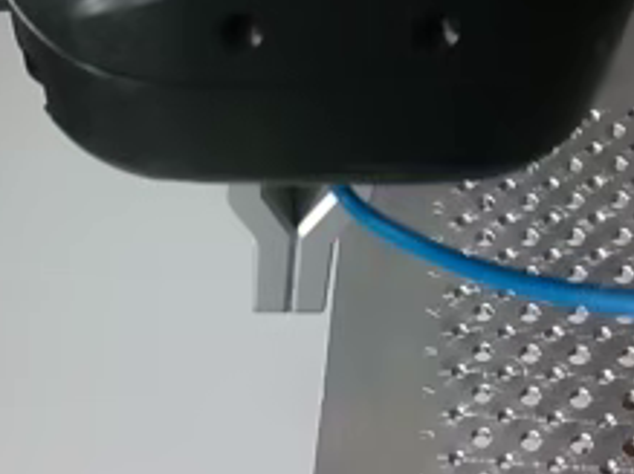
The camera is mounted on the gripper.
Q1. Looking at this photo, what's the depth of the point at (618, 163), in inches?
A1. approximately 17.6 inches

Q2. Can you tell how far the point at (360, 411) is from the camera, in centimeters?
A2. approximately 40.7 centimeters

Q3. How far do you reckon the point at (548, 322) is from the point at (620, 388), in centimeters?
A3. approximately 4.2 centimeters

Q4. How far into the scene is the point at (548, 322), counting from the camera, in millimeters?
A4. approximately 412 millimeters

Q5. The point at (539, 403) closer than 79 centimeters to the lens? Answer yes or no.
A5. yes

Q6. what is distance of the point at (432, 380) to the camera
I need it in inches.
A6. approximately 16.1 inches

